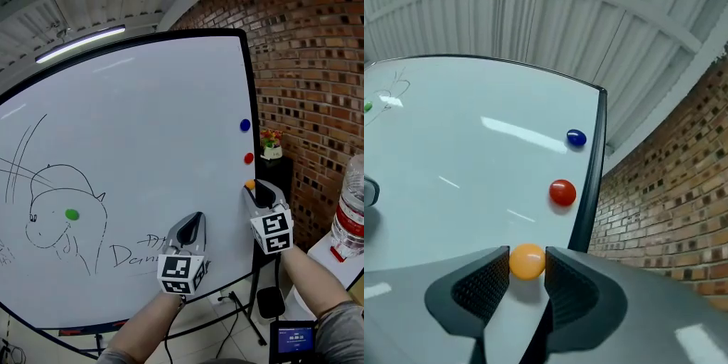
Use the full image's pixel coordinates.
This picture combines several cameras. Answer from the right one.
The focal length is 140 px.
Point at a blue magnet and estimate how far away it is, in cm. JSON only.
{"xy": [576, 138], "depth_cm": 18.6}
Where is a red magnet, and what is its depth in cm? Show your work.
Location: (562, 192)
Edge pixels: (562, 178), (562, 207)
Size in pixels = 207 − 178 = 29 px
True size ≈ 2.9 cm
Distance from the camera = focal length × true size ÷ size in pixels = 140 × 2.9 ÷ 29 = 14.0 cm
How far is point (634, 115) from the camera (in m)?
1.245
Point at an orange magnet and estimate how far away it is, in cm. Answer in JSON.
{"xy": [527, 261], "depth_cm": 11.0}
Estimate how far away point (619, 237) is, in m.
0.880
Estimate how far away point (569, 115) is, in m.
0.226
